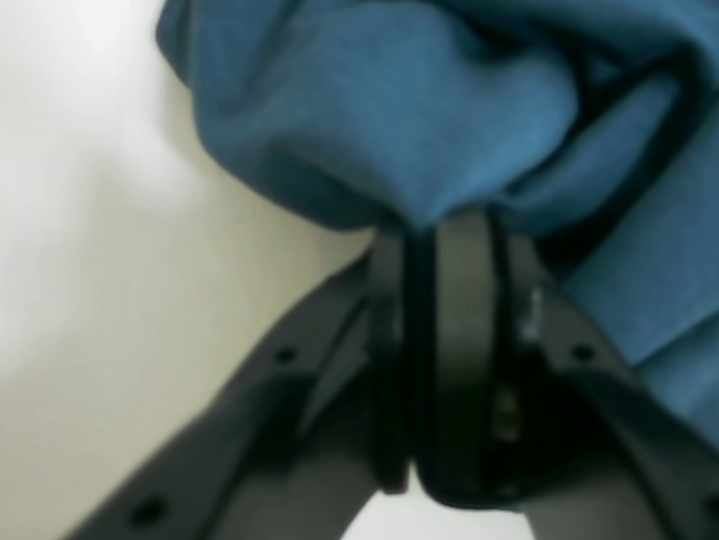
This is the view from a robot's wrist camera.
* **range offset the point at [139, 71] behind the point at [686, 265] (inches):** 3.8
* **the point at [266, 258] range from camera (inches):** 7.9
* **the point at [170, 188] distance to camera (inches):** 8.3
* **distance the point at [545, 339] to the point at [686, 265] (inches):** 2.0
* **farther from camera (the point at [198, 260] vs the point at [545, 339]):** point at [198, 260]
